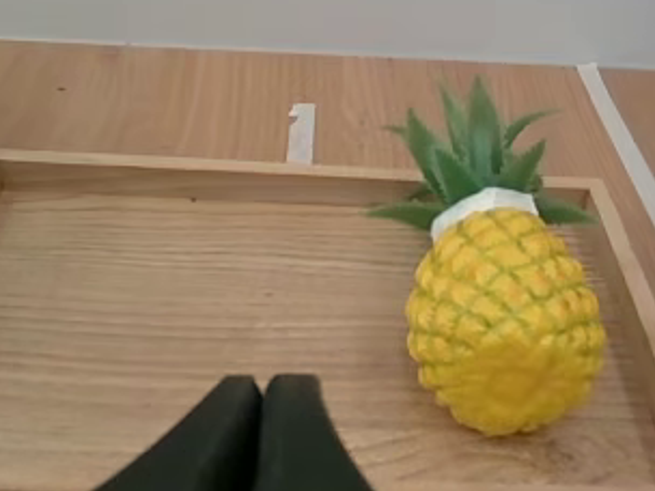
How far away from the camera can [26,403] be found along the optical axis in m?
0.27

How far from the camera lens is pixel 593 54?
48.1 centimetres

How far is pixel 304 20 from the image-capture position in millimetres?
472

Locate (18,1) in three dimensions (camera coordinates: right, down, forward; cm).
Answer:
(-17.5, -13.9, 46.9)

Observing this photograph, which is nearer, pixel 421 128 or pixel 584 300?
pixel 584 300

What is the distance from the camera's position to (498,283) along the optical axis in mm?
243

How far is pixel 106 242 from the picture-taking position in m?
0.33

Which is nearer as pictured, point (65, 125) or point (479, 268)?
point (479, 268)

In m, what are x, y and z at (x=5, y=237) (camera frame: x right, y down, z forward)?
(-0.125, -0.003, 0.331)

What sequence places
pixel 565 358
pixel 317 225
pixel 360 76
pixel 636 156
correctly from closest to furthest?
pixel 565 358 < pixel 317 225 < pixel 636 156 < pixel 360 76

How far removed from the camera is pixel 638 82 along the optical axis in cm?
47.1

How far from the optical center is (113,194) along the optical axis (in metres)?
0.35

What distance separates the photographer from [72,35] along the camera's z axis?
48.2cm

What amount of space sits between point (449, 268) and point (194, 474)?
185 mm

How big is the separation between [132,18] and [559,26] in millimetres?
246

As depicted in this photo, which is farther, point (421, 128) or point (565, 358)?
point (421, 128)

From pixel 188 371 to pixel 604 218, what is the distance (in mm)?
171

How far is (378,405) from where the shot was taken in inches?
10.75

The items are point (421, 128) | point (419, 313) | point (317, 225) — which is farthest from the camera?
point (317, 225)

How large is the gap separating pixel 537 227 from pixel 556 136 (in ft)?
0.57

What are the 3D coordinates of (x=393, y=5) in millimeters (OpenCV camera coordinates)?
(37, -137, 465)

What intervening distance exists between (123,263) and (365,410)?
0.369ft

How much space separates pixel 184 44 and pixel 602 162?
0.24 meters
